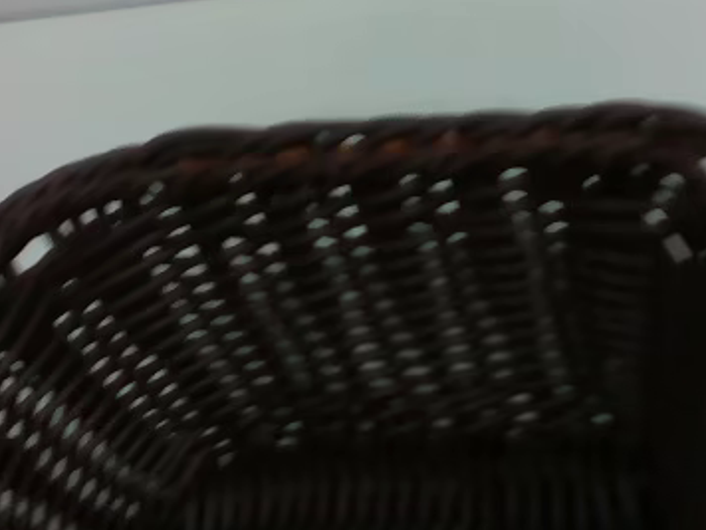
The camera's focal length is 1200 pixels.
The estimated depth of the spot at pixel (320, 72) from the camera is four hundred fifty-four millimetres.
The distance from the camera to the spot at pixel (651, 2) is four hundred eleven millimetres.
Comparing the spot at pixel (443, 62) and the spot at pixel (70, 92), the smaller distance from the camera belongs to the spot at pixel (443, 62).
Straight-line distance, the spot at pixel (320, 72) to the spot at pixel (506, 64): seventy-five millimetres.
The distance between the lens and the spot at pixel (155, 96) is four hundred eighty-one millimetres.
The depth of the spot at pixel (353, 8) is four hundred sixty-eight millimetres.
